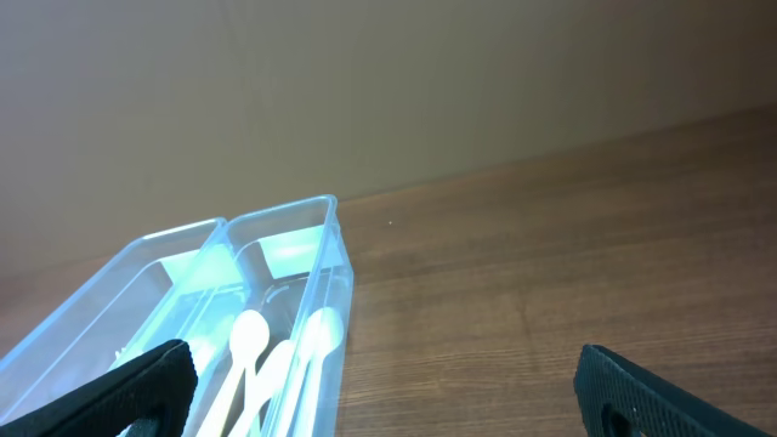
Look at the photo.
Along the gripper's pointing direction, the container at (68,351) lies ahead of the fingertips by 8.1 inches.
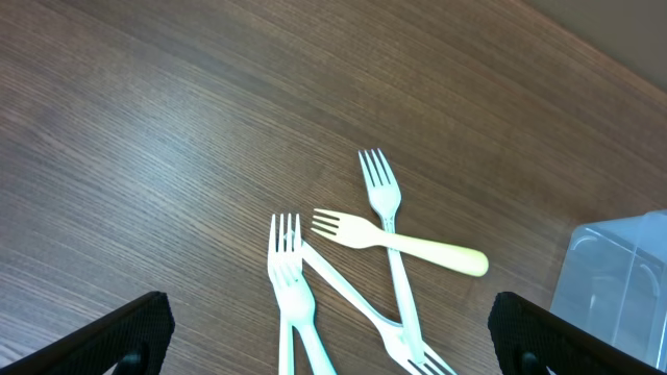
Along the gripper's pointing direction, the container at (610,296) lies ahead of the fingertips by 6.5 inches.
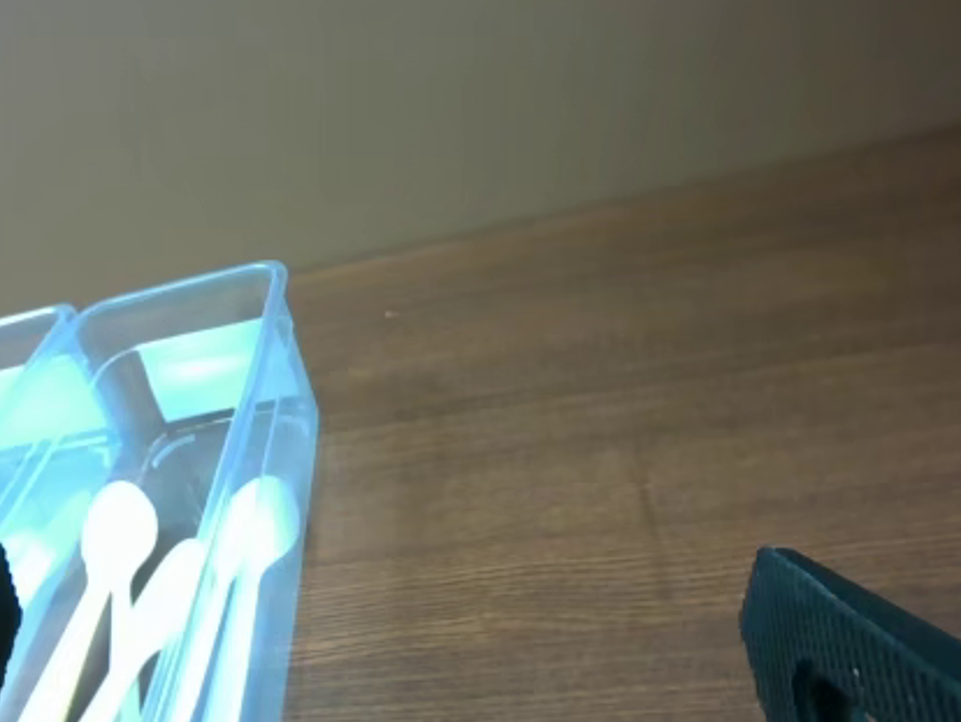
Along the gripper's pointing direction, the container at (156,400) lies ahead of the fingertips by 13.0 inches.
